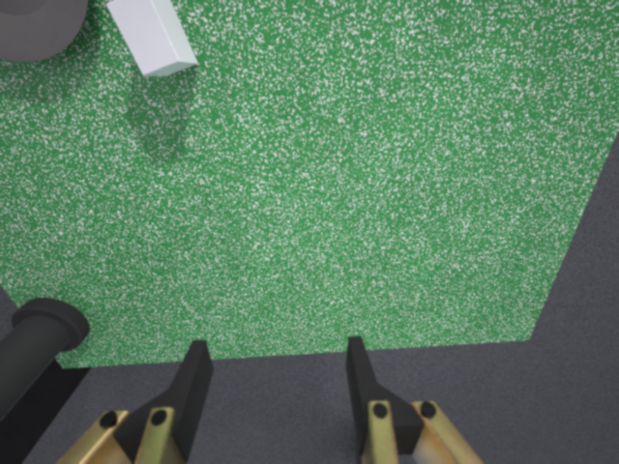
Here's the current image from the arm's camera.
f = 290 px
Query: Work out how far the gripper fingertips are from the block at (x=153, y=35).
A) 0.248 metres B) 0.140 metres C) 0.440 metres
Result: A
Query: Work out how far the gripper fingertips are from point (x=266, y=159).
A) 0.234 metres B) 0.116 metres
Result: A
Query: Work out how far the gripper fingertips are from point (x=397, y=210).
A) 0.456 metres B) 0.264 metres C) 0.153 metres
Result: B
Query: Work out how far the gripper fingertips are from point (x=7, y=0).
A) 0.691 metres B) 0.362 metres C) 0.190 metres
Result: B
